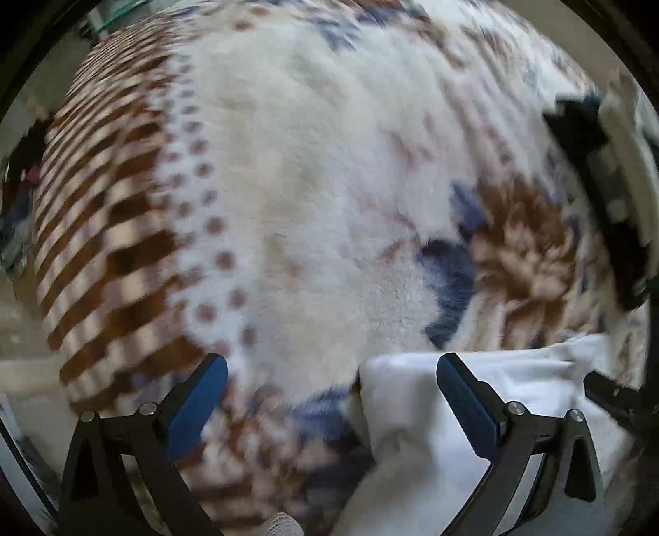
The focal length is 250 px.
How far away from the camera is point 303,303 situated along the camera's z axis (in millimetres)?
121

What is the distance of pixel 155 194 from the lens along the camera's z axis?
0.378 feet

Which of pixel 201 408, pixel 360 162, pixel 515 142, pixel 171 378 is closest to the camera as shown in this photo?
pixel 201 408

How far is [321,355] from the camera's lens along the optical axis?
0.396 ft

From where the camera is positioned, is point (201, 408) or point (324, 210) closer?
point (201, 408)

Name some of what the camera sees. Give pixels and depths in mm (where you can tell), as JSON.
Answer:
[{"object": "white garment", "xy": [536, 371]}, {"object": "blanket", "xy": [309, 186], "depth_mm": 135}]

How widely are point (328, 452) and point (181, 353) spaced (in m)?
0.095

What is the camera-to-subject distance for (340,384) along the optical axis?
4.82 inches

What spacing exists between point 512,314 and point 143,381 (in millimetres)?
259

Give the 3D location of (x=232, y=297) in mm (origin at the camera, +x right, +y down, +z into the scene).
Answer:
(-49, 9, 116)

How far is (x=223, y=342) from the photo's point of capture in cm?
11.2

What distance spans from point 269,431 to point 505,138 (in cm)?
34.0

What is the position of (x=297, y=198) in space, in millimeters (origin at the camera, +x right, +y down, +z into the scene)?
(-19, -44, 132)

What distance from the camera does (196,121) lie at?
0.130m

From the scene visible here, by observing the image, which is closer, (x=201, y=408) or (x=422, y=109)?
(x=201, y=408)

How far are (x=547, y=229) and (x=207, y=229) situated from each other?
0.970 ft

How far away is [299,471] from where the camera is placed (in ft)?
0.365

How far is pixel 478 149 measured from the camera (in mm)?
190
